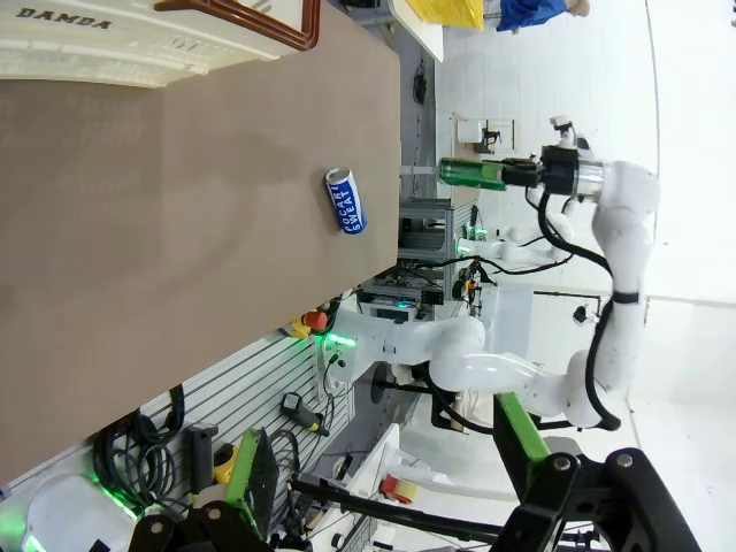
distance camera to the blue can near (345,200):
30 in
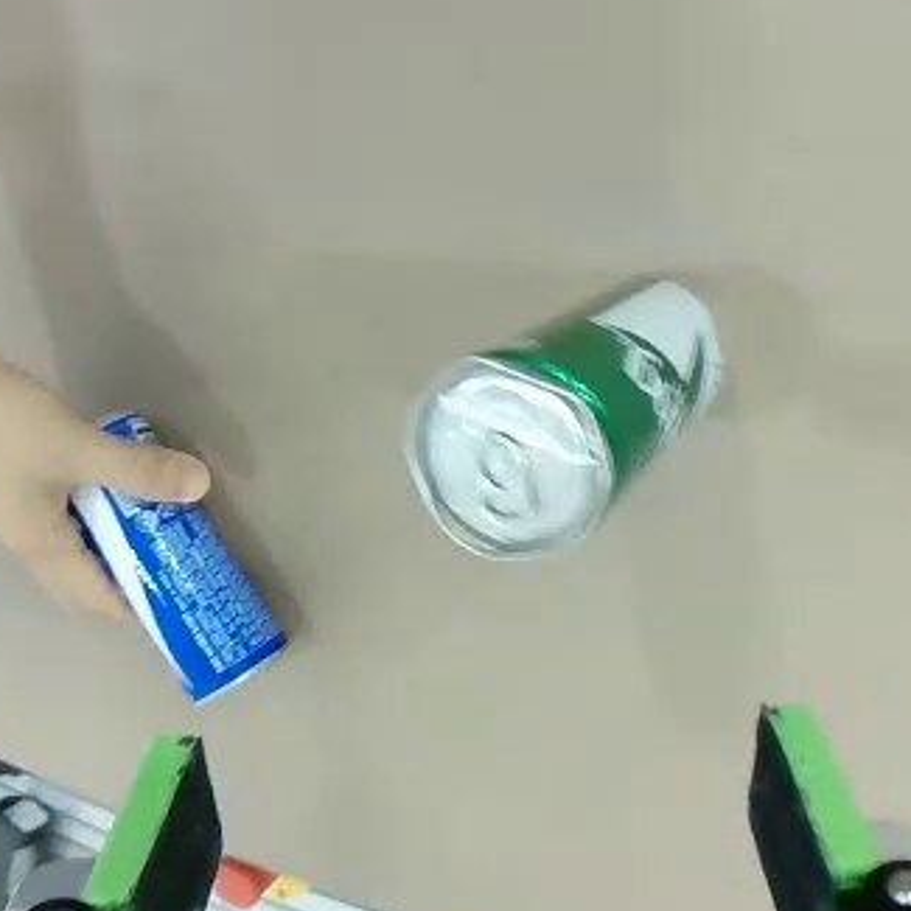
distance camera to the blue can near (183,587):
18 in
